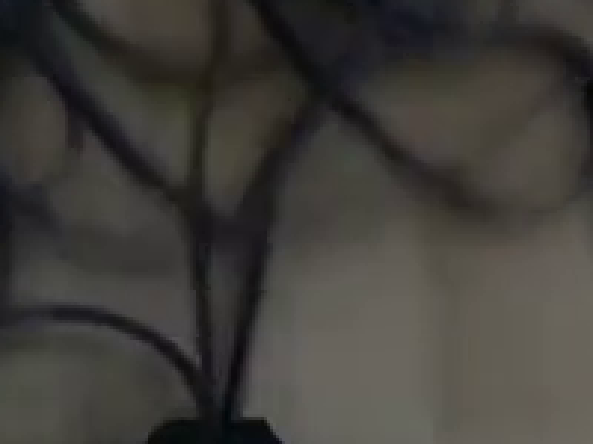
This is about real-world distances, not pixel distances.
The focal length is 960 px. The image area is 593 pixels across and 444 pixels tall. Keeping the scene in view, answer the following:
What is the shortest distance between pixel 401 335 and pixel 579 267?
24 mm

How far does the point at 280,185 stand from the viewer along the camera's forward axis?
0.372 feet

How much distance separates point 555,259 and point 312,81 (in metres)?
0.036

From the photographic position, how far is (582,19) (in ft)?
0.431

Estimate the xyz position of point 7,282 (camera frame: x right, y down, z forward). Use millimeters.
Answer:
(-31, 6, 101)

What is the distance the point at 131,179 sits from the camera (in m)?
0.108

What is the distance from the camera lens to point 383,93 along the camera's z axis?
12.1 centimetres

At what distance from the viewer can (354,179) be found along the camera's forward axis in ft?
0.383

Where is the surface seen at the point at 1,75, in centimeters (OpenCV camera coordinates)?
(-3.4, -1.7, 10.7)

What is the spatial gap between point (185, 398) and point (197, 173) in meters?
0.026

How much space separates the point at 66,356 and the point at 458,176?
0.051 m

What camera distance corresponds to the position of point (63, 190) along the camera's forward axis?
10.6cm

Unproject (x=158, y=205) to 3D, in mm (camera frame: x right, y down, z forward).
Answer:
(-16, -2, 109)

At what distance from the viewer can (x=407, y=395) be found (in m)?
0.112

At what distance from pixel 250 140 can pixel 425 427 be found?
3.8 cm

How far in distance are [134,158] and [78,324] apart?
20 mm

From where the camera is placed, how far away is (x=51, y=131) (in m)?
0.107

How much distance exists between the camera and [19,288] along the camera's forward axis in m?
0.101
